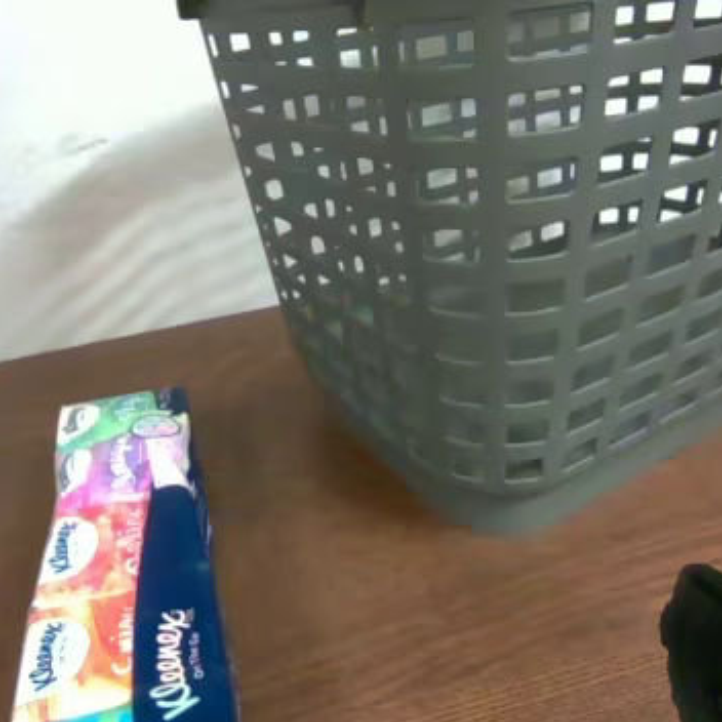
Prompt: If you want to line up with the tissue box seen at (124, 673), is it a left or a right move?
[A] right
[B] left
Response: B

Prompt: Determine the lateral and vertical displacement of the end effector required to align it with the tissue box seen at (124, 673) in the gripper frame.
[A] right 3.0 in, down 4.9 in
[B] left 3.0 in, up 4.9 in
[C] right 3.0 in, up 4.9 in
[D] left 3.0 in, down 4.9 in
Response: D

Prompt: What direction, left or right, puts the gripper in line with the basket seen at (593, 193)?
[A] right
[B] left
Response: A

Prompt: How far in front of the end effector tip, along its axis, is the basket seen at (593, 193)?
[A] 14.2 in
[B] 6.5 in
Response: B

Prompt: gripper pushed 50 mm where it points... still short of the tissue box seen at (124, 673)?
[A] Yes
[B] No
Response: A

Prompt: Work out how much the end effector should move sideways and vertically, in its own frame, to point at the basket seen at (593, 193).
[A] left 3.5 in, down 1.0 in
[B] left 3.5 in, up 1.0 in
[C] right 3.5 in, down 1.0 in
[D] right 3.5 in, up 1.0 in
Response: D

